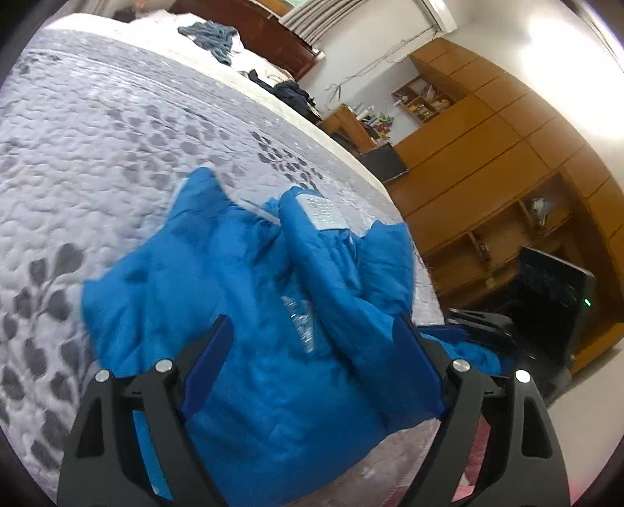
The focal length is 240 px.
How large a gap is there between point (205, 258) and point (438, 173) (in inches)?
82.38

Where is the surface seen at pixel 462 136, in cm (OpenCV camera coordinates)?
(129.8, -106.9, 161.4)

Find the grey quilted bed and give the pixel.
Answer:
(117, 128)

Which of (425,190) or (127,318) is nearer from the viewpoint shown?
(127,318)

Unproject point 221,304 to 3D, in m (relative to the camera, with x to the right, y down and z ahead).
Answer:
(-0.055, 0.027, 0.133)

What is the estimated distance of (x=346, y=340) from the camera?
14.5 centimetres

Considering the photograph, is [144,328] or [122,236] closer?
[144,328]

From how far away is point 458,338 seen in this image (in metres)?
0.174

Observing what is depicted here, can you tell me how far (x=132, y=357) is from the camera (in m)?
0.095

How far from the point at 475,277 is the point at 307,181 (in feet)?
5.960

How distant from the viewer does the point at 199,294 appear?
0.421ft

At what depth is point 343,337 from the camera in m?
0.146

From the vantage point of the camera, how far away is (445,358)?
0.077 meters

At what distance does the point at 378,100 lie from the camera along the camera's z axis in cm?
278.0

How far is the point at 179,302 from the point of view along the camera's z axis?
4.70 inches

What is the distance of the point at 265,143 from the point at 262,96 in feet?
0.925

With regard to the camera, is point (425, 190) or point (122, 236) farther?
point (425, 190)

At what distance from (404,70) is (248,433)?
12.229 feet
